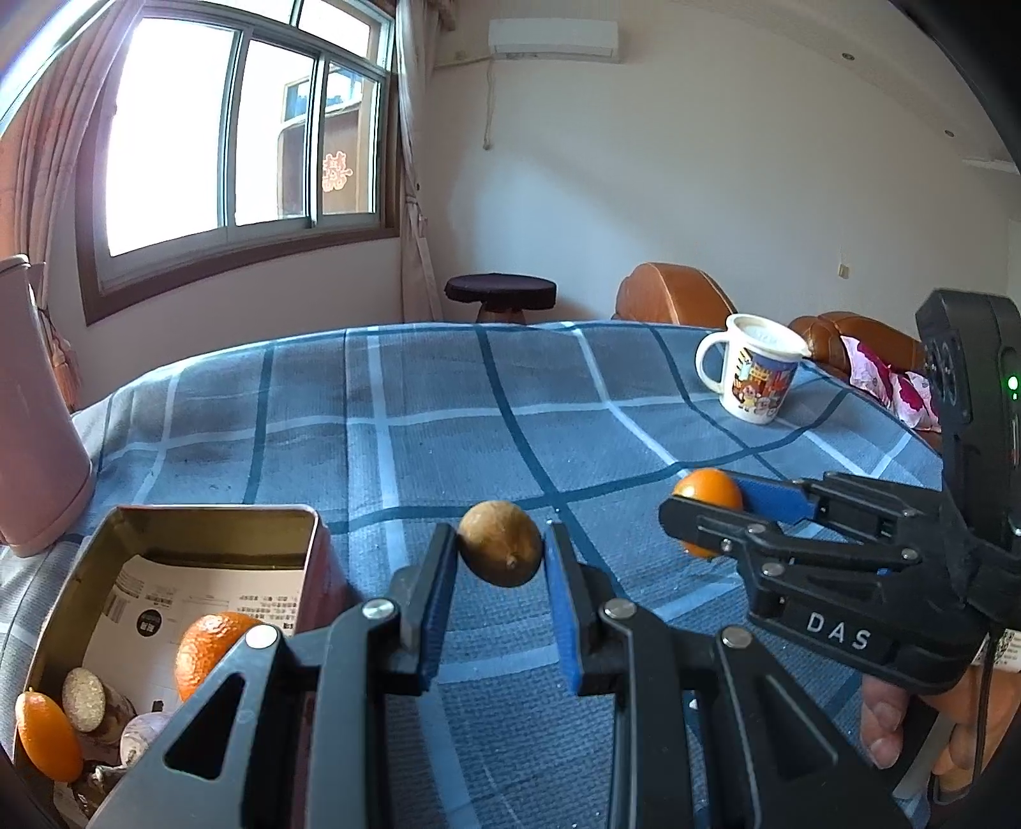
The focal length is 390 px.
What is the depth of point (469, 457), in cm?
28.0
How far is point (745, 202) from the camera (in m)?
1.733
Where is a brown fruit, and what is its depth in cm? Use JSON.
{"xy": [501, 552], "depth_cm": 11.2}
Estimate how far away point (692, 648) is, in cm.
6.7
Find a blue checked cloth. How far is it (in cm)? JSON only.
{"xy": [446, 409], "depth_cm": 31.7}
